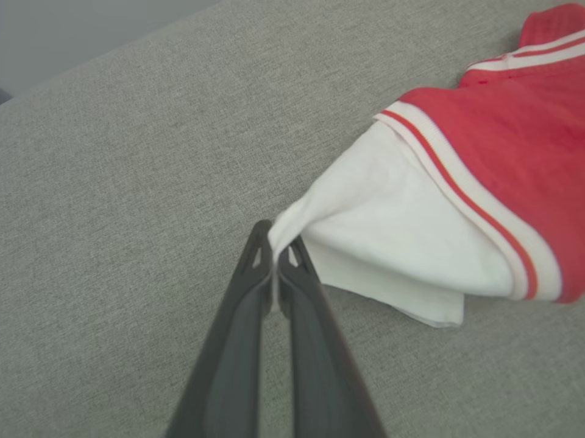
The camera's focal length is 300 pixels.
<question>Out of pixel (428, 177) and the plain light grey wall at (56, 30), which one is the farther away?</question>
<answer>The plain light grey wall at (56, 30) is more distant.</answer>
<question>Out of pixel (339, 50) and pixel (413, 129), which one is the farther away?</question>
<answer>Pixel (339, 50) is more distant.</answer>
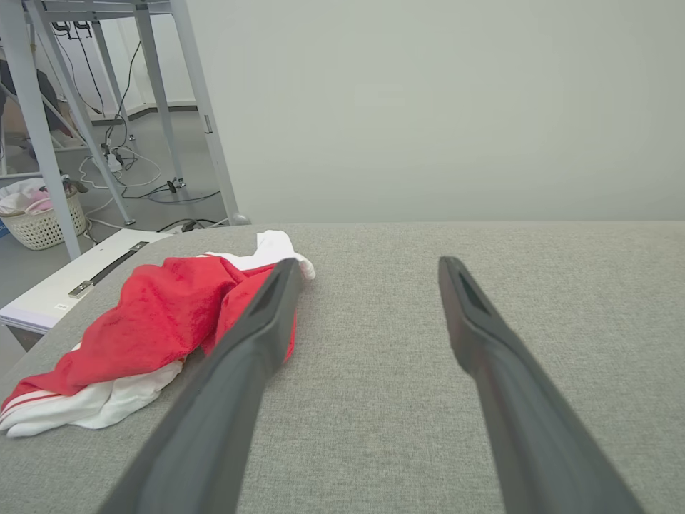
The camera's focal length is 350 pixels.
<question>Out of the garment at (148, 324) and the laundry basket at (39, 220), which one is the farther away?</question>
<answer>The laundry basket is more distant.</answer>
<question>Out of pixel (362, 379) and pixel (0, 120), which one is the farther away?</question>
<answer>Pixel (0, 120) is more distant.</answer>
